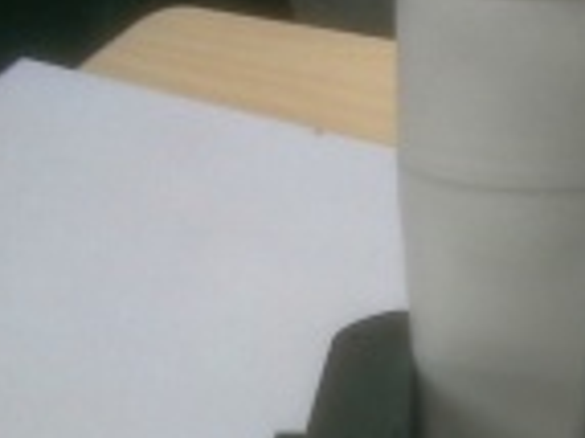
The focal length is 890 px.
Measured from the camera, the surface at 104,227 is 37.3 cm away.
The distance of the surface at 177,415 from the surface at 128,399 is about 2.0 cm.
Behind the surface at 570,42, at a greater camera distance, sits the surface at 157,223, by 29.6 cm.
